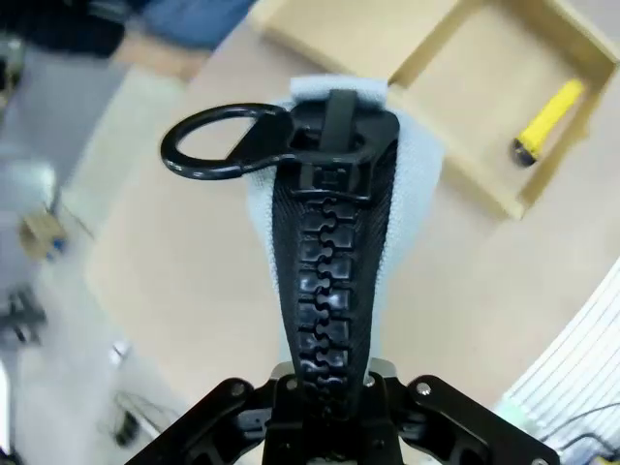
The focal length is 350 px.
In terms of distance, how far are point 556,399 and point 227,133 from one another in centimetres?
73.7

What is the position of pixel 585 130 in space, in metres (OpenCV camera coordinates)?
(0.278, -0.108, 0.266)

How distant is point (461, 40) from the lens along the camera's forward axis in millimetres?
360

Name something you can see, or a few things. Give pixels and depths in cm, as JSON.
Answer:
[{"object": "box", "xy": [454, 44], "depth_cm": 36.3}]

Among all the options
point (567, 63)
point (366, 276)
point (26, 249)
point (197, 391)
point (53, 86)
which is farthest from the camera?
point (26, 249)

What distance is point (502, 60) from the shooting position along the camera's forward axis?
0.35m

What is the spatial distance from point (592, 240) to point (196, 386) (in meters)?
0.59

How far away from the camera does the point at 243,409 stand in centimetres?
9.5

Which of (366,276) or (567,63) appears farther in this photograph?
(567,63)

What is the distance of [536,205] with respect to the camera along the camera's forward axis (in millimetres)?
356

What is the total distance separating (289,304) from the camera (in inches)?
3.64

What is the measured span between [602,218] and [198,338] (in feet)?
1.87

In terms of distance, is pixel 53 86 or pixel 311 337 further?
pixel 53 86

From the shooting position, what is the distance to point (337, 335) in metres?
0.09

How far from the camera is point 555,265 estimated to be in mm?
353

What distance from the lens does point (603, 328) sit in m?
0.47

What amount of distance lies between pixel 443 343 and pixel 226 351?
11.34 inches

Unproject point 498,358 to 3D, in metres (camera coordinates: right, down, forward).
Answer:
(0.234, 0.151, 0.377)
